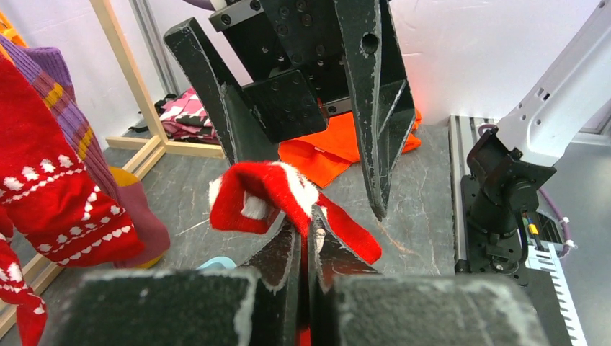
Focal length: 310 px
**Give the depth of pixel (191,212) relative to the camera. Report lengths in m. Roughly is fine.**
0.52 m

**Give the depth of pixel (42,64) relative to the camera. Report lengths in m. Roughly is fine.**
0.30 m

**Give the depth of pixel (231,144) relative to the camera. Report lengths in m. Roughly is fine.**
0.18 m

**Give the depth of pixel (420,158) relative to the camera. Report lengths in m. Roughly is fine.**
0.60 m

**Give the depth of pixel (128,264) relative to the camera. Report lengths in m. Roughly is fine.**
0.40 m

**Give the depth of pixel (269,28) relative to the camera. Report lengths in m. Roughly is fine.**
0.18 m

